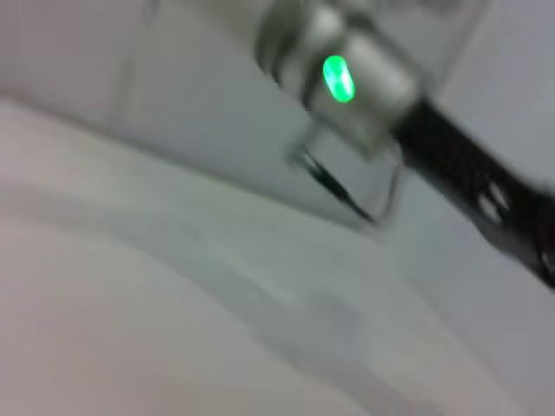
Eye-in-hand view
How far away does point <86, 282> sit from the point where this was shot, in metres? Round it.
0.36
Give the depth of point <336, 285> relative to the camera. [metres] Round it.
0.57
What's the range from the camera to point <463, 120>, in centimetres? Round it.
64
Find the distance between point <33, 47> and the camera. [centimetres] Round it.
57
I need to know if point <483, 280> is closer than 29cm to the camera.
No
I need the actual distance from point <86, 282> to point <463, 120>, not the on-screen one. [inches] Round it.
19
